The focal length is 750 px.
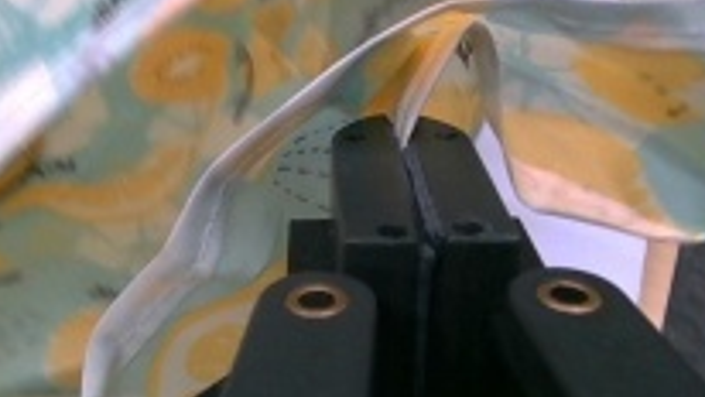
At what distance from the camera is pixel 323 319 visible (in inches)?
2.69

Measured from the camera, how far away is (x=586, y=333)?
67mm

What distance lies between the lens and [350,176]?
93 mm

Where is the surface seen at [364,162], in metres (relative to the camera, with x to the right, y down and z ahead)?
(0.001, -0.005, 0.097)

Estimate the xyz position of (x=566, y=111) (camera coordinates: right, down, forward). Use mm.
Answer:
(44, -18, 155)

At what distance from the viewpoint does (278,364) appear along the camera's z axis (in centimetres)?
6.3

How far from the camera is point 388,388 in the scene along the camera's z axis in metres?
0.08

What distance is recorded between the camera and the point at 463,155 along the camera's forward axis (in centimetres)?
10.1

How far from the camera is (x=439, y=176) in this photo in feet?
0.31

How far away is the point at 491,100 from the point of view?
0.16 meters

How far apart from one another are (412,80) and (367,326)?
0.225 feet

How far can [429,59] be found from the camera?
12.8 cm

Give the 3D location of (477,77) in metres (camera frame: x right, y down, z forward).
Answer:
(0.026, -0.025, 0.154)
